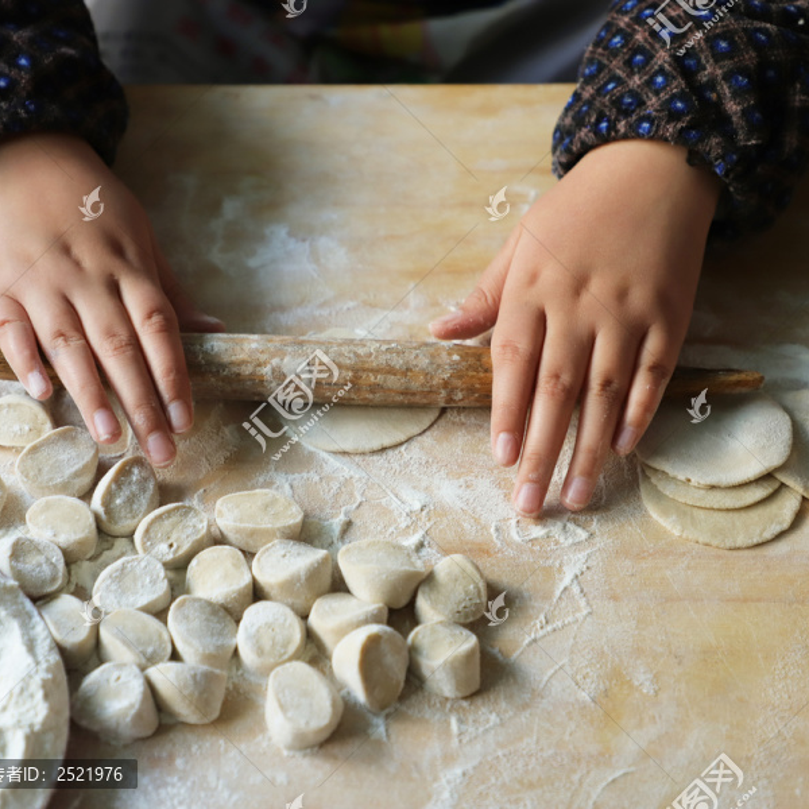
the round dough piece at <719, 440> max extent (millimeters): 55
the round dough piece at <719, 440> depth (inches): 14.9
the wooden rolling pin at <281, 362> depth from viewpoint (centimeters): 38.3
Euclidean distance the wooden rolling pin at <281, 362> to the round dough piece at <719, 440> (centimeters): 15.8
